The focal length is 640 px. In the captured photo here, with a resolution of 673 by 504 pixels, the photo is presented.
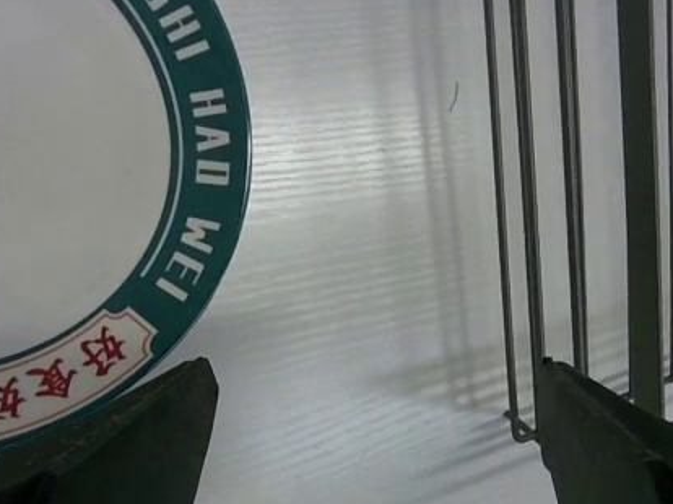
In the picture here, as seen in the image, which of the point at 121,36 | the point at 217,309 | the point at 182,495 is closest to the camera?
the point at 182,495

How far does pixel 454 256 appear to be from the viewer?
26.3 cm

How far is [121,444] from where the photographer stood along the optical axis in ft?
0.342

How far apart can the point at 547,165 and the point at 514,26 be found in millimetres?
59

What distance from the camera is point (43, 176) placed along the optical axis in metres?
0.201

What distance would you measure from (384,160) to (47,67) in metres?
0.115

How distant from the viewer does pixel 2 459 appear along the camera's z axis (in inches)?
3.63

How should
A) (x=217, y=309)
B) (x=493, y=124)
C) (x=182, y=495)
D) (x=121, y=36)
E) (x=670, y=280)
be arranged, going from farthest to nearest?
(x=670, y=280) > (x=493, y=124) > (x=217, y=309) > (x=121, y=36) > (x=182, y=495)

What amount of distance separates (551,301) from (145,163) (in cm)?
18.2

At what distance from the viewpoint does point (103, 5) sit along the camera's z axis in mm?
201

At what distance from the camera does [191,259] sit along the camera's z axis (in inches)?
8.23

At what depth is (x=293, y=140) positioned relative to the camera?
23.2 cm

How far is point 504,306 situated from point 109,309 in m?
0.160

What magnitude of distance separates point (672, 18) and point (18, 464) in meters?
0.323

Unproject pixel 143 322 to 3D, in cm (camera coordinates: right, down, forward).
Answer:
(-6.0, 2.2, 20.5)

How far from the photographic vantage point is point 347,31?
23.5cm

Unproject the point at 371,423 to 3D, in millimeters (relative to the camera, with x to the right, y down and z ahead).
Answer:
(14, 70, 255)

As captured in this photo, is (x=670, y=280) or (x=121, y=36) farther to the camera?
(x=670, y=280)

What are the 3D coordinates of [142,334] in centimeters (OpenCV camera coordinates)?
(-6.0, 2.6, 20.4)

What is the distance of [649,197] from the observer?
0.160 meters

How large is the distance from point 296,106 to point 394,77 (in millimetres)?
41

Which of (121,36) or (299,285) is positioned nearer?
(121,36)
